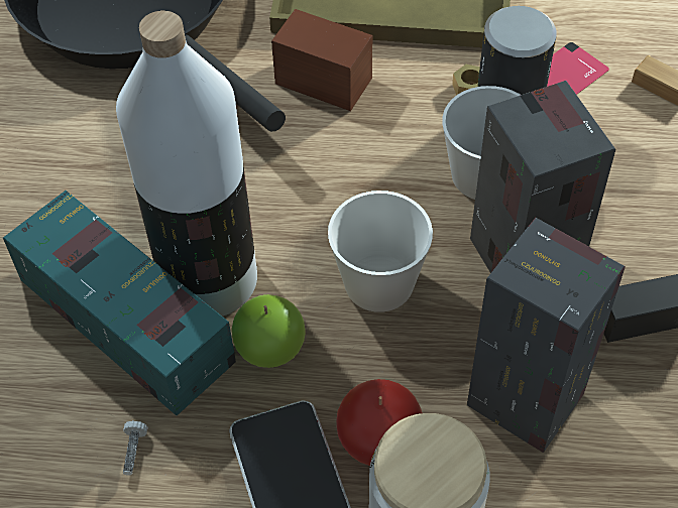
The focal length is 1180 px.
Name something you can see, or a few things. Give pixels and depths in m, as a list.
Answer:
- bottle (188,166): 0.872 m
- box (541,332): 0.836 m
- block (664,81): 1.172 m

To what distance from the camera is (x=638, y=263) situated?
1070 mm

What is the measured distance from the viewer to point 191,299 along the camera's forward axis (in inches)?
38.39

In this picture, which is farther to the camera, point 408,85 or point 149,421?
point 408,85

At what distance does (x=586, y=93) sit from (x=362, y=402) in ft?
1.49

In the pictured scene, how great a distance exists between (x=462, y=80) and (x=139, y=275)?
0.41 meters

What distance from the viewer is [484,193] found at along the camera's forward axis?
101.1 cm

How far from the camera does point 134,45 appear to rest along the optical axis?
1.23 m

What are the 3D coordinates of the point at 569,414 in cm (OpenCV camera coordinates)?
(19.3, 13.5, 98.1)

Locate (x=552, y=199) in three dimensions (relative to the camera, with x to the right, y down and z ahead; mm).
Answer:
(169, -44, 932)

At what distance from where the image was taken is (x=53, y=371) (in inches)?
39.98

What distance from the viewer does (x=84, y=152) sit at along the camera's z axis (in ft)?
3.79

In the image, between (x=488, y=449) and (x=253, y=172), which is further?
(x=253, y=172)

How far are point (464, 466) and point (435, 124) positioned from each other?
435mm

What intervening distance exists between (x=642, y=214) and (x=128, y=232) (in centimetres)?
48.1

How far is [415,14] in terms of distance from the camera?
4.119 ft

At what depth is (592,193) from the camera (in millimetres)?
950
